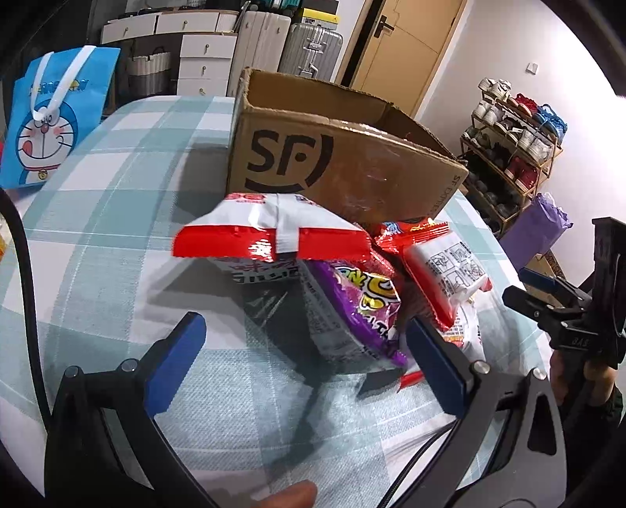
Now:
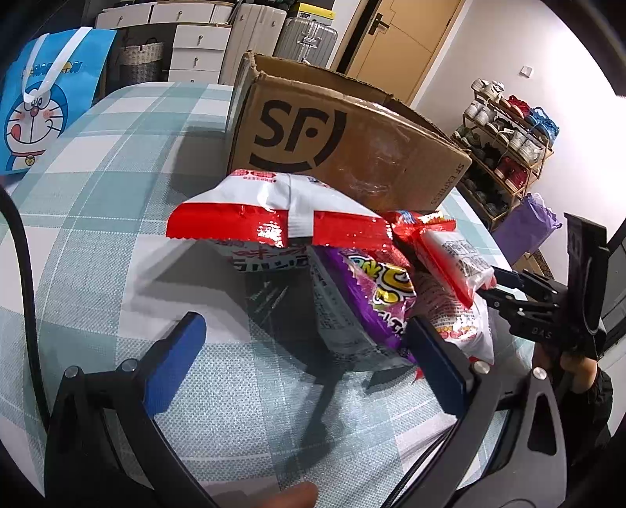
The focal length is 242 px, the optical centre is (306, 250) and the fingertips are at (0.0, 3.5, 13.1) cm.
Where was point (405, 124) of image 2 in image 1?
[394, 142]
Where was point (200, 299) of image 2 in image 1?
[204, 307]
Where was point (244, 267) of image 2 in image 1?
[242, 279]
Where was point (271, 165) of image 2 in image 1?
[265, 188]
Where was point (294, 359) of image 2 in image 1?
[287, 361]
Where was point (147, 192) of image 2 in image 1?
[154, 210]
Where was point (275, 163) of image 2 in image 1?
[269, 186]
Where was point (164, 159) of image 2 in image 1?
[170, 176]
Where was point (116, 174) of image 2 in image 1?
[126, 191]
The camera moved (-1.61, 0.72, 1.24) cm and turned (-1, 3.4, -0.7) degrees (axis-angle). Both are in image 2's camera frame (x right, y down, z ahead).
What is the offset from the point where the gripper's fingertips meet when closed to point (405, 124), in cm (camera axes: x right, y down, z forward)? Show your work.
Match in image 1: (394, 142)
Lens distortion: too large to triangulate
Depth by eye ≈ 17.8 cm
Right of the camera ≈ 8.7 cm
Down from the camera ≈ -11.1 cm
From the fingertips = (right, down, depth) − fingertips = (8.7, -11.1, 17.8) − (0.0, 3.5, 13.1) = (8.7, -14.6, 4.7) cm
If I closed now, would that point be between the fingertips? no
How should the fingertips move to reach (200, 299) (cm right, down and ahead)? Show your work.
Match in image 1: (204, 307)
Lens distortion: too large to triangulate
Depth by eye ≈ 14.1 cm
Right of the camera ≈ -6.7 cm
Down from the camera ≈ 3.1 cm
From the fingertips = (right, down, depth) − fingertips = (-6.7, 3.1, 14.1) − (0.0, 3.5, 13.1) = (-6.7, -0.4, 1.0) cm
If I closed now, would that point be between the fingertips? no
